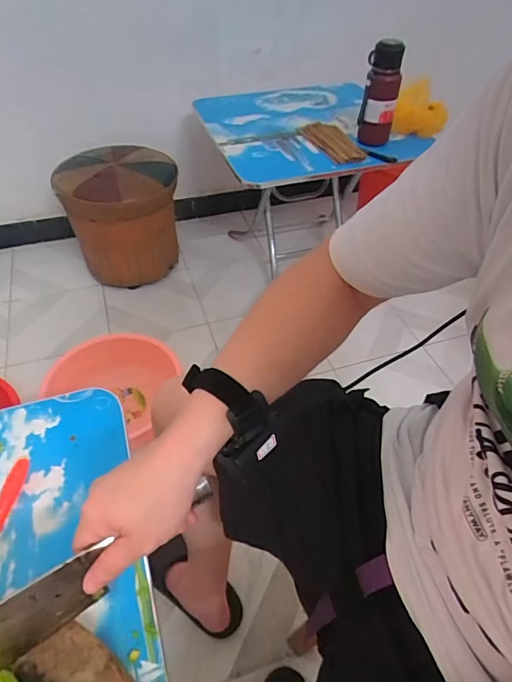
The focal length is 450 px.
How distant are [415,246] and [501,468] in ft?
0.55

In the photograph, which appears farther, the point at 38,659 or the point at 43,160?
the point at 43,160

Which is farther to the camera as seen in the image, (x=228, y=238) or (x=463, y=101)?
(x=228, y=238)

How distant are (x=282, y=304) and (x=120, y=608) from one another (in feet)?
1.15

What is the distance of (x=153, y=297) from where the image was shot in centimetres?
141.8

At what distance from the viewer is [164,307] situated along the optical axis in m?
1.39

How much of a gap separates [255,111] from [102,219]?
0.51m

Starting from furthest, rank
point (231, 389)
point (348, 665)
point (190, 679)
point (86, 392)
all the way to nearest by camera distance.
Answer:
point (190, 679) → point (86, 392) → point (348, 665) → point (231, 389)

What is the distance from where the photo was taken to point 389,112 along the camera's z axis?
1050 millimetres

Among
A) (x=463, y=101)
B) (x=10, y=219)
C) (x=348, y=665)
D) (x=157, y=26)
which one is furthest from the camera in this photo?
(x=10, y=219)

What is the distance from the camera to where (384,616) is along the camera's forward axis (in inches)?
15.92

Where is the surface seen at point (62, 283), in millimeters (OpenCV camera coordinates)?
(-622, -186, 1430)

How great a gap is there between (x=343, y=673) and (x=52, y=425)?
1.441 ft

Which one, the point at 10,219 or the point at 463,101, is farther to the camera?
the point at 10,219

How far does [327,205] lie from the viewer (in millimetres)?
1665

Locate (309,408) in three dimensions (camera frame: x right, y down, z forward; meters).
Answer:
(0.066, 0.082, 0.546)

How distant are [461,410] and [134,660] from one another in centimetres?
37.7

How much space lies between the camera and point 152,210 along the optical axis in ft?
4.05

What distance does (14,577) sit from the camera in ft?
1.52

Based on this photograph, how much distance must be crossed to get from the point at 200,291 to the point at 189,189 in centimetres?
37.4

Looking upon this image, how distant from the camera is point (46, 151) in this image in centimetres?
126.2

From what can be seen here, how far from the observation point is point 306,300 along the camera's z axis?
0.38m

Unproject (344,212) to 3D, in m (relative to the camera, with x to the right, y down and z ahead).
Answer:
(0.284, -0.414, 1.431)
